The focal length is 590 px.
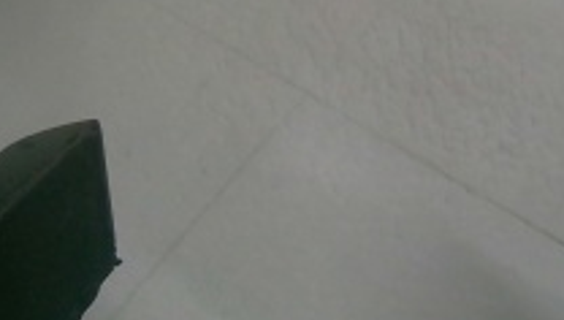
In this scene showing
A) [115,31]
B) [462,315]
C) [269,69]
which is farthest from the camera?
[115,31]

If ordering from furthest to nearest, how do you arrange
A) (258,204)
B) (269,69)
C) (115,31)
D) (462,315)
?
(115,31) → (269,69) → (258,204) → (462,315)

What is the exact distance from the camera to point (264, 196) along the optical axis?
16.6 cm

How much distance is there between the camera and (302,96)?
7.02 inches

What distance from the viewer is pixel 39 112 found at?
198 millimetres

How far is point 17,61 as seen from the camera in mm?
211

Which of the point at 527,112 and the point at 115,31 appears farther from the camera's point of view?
the point at 115,31

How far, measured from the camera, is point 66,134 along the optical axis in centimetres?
8.7

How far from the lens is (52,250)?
0.260 ft

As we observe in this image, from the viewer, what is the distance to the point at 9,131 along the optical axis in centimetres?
19.7

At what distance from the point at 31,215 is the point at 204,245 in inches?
3.58

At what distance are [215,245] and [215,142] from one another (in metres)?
0.032

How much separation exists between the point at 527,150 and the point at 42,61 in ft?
0.526

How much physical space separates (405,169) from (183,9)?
3.88 inches

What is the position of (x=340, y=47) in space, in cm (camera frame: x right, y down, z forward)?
(1.9, -3.6, 18.3)

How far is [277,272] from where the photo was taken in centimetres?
15.6

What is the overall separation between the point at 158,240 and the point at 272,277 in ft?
0.113

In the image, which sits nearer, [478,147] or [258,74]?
[478,147]

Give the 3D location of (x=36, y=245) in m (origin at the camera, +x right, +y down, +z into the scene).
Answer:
(-0.029, 0.010, 0.076)

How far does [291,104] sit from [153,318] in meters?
0.070

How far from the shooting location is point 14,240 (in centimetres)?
7.2

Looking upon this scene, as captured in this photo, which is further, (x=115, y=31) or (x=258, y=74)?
(x=115, y=31)

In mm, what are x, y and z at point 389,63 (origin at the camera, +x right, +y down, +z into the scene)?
(33, -29, 176)
